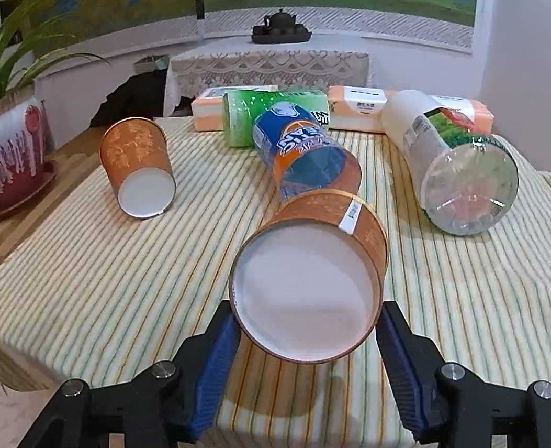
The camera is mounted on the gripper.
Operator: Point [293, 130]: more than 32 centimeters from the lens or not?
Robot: nope
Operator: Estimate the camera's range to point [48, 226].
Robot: Its depth is about 10.7 inches.
